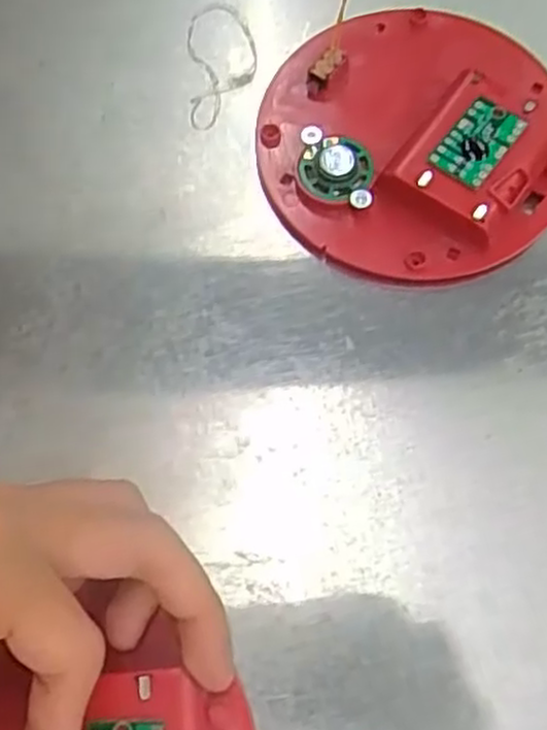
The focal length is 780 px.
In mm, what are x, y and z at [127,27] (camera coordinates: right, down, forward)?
(-66, -152, 338)

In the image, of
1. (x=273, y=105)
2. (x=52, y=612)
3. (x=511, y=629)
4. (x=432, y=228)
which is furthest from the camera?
(x=273, y=105)

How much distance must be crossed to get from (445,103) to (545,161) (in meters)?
0.043

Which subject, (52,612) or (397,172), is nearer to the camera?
(52,612)

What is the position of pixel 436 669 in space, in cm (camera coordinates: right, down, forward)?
(5.1, 9.4, 25.2)

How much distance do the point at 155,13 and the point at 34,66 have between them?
0.059 metres

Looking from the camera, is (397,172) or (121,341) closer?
(397,172)

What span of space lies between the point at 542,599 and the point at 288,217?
0.161 m

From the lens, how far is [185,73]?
326 millimetres

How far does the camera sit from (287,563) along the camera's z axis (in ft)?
0.863

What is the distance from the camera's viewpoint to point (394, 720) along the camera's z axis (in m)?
0.248

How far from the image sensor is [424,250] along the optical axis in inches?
11.34

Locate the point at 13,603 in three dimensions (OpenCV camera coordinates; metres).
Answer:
(-0.063, 0.058, 0.193)

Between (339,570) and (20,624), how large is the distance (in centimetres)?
10.7

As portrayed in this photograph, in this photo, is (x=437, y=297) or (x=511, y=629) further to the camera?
(x=437, y=297)

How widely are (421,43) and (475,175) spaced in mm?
78

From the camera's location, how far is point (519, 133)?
0.286 m

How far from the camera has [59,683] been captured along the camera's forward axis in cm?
20.7

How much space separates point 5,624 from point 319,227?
0.176m

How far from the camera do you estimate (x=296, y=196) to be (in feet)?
0.985

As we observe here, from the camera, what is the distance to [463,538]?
268 millimetres

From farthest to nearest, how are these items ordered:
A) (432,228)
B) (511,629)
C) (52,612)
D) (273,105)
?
(273,105) → (432,228) → (511,629) → (52,612)

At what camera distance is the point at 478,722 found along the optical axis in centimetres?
24.5
